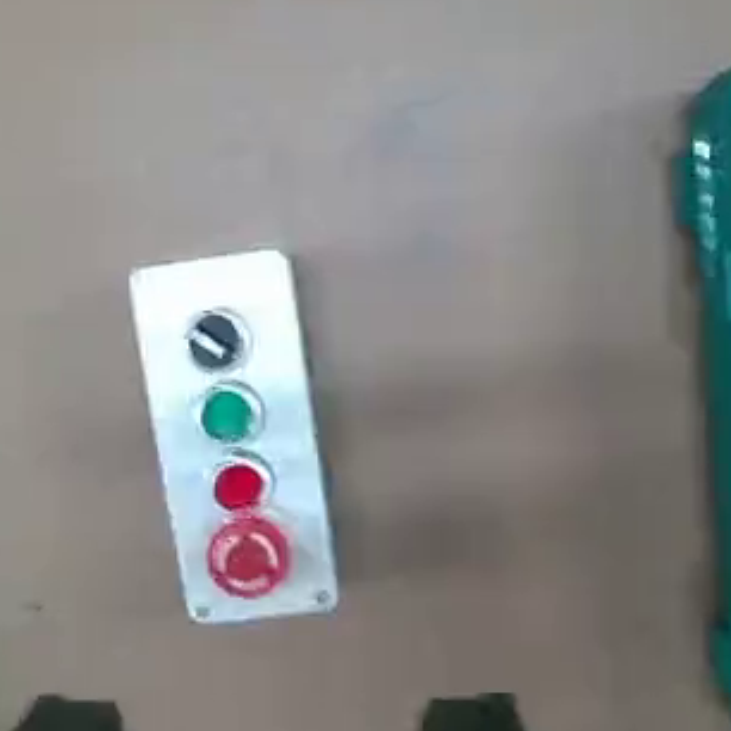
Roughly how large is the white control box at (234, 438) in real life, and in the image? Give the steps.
True size ≈ 16.8 cm
Endpoints: (207, 258), (262, 617)
Size in the image = √((262 - 207)² + (617 - 258)²) = 363 px
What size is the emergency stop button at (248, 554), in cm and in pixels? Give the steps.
True size ≈ 3.7 cm
Endpoints: (248, 517), (248, 598)
Size in the image = 598 - 517 = 81 px
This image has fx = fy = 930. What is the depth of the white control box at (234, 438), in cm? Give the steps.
Depth = focal length × true size / size in the image = 930 × 16.8 / 363 = 43.0 cm
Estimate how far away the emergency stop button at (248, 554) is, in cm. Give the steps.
Depth = focal length × true size / size in the image = 930 × 3.7 / 81 = 42.5 cm
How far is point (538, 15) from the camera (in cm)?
44.7
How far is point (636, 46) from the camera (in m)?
0.448
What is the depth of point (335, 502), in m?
0.499
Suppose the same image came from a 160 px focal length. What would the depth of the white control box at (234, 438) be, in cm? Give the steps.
Depth = focal length × true size / size in the image = 160 × 16.8 / 363 = 7.4 cm
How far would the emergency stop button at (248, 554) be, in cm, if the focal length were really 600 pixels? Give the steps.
Depth = focal length × true size / size in the image = 600 × 3.7 / 81 = 27.4 cm
